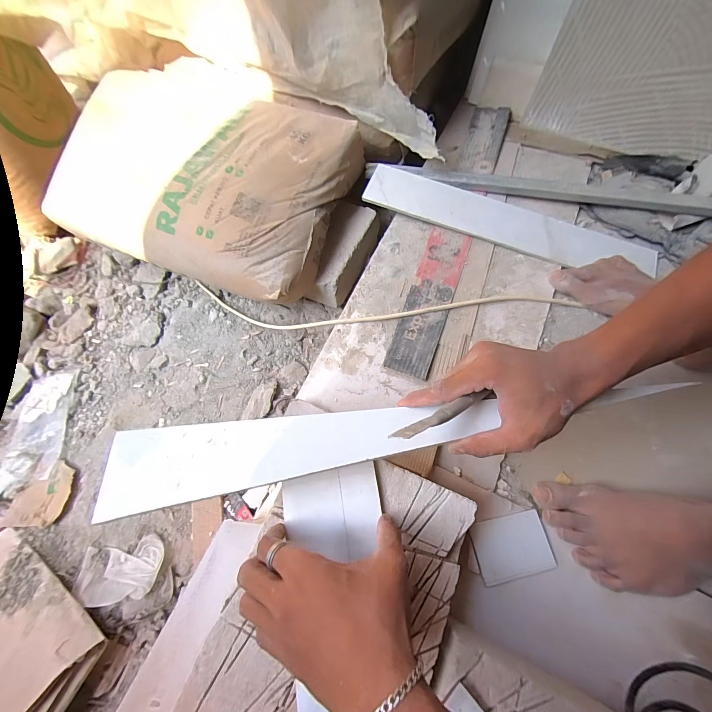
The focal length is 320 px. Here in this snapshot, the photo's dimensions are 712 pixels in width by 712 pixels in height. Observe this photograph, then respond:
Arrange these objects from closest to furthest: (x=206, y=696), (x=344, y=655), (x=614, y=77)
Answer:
(x=344, y=655) → (x=206, y=696) → (x=614, y=77)

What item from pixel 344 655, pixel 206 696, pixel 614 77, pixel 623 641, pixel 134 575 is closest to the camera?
pixel 344 655

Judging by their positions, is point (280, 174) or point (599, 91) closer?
point (280, 174)

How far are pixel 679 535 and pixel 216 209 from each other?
2.383ft

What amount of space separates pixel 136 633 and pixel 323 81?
2.981ft

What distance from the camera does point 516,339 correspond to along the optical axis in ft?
1.607

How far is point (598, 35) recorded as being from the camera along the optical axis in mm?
536

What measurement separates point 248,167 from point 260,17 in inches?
8.79

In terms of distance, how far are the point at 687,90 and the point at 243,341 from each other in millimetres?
887

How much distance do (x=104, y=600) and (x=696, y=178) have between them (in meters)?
1.170

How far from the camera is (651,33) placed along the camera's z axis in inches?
20.17

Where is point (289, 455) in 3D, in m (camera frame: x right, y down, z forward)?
(-0.061, 0.092, 0.296)

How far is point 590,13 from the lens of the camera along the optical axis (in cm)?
52.4

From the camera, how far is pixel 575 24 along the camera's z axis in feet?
1.774

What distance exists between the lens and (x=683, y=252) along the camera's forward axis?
21.08 inches

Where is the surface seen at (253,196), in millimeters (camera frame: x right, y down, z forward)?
(-163, -254, 510)

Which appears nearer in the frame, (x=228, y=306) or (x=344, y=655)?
(x=344, y=655)

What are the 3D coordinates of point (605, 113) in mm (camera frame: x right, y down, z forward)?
(462, -448, 593)

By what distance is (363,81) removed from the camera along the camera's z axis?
0.512 meters

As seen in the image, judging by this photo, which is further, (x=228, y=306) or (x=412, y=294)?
(x=228, y=306)

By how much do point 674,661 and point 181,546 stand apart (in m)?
0.643

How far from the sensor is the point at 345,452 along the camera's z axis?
29.6 centimetres

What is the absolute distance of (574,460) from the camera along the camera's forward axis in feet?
1.427
